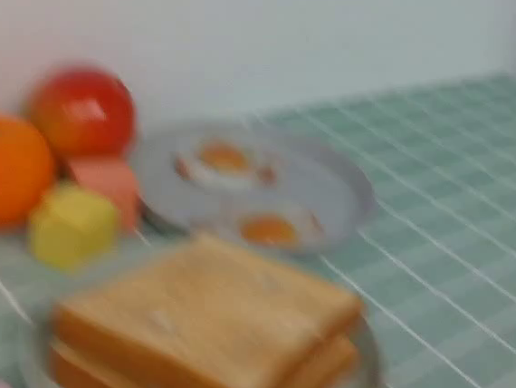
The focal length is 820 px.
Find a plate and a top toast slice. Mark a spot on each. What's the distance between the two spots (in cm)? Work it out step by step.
Plate: pixel (299, 184), depth ≈ 63.3 cm
Top toast slice: pixel (206, 324), depth ≈ 39.7 cm
Difference across the image ≈ 5.1 cm
Depth difference = 63.3 - 39.7 = 23.6 cm
Total distance = √(difference across the image² + depth difference²) = √(5.1² + 23.6²) = 24.1 cm
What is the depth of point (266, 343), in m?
0.390
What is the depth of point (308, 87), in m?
0.803
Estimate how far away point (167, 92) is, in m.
0.686
